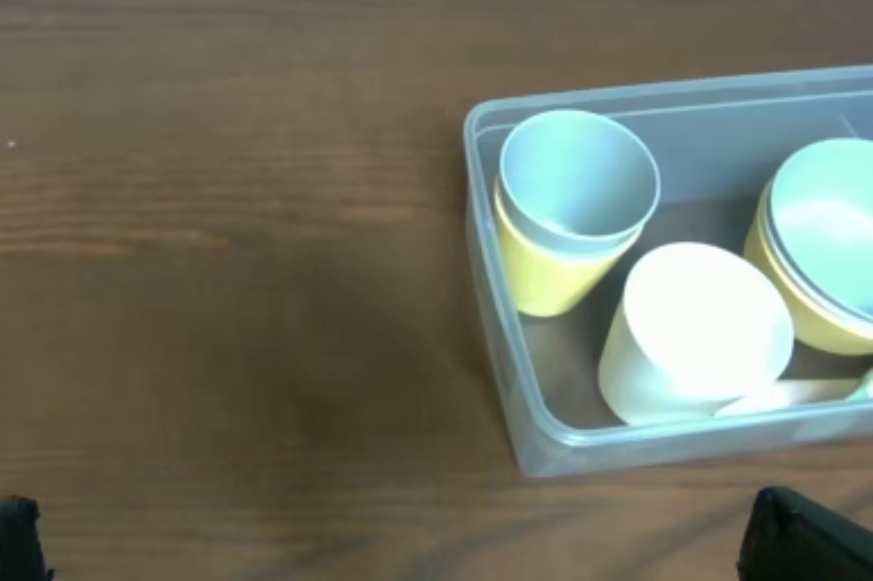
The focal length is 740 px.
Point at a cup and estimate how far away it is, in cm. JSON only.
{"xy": [577, 188], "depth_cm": 38.1}
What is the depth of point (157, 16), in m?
0.557
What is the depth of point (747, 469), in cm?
38.3
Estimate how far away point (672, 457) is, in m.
0.371
